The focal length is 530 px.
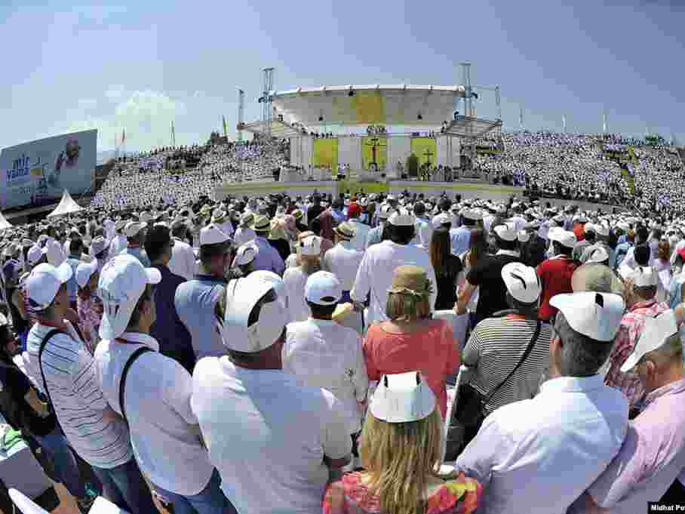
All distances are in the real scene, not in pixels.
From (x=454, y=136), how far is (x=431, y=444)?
40547 mm

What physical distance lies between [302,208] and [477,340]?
10480 mm

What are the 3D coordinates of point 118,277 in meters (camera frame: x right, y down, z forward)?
(-1.01, 0.09, 2.40)

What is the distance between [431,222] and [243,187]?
21631 millimetres

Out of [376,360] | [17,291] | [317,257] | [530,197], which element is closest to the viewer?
[376,360]

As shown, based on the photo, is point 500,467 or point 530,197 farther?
point 530,197

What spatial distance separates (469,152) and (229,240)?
156ft

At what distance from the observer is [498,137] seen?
186 ft

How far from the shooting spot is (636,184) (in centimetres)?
4720

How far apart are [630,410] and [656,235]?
8.30m

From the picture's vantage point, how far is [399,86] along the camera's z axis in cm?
3990

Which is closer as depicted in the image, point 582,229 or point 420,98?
point 582,229

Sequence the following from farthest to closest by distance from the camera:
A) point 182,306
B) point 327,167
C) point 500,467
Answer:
point 327,167, point 182,306, point 500,467

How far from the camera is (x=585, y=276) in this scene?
129 inches

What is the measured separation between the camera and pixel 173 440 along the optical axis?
2.32 meters

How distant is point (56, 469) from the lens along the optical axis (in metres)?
3.77

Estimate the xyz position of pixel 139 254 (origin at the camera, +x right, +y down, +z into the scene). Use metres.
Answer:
(-2.11, -0.02, 5.58)

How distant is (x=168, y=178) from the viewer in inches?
1813

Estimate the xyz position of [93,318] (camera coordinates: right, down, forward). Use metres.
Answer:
(-2.03, 0.51, 4.38)

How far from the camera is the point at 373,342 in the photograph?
303 centimetres

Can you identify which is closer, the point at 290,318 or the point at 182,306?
the point at 182,306

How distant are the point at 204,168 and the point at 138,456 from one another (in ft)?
156

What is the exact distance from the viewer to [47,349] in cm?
267
